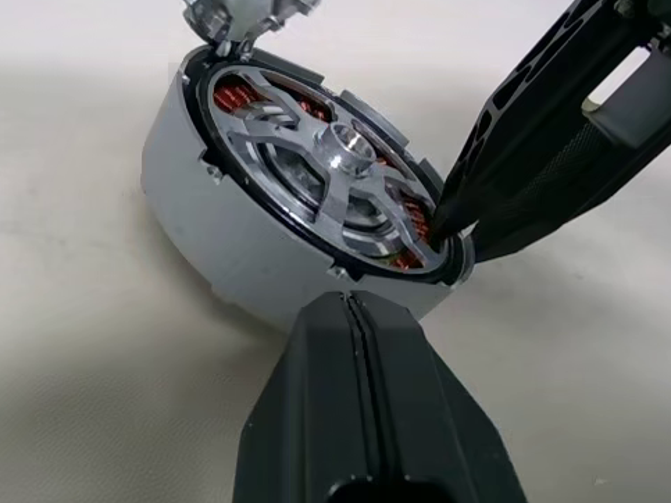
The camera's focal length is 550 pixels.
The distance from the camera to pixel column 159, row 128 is 5 inches.
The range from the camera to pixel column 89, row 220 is 6 inches.
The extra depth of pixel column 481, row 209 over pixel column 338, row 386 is 3 inches.
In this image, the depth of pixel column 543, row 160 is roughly 5 inches.
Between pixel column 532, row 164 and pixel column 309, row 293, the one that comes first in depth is pixel column 309, row 293.
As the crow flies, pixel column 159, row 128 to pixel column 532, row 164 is 3 inches.
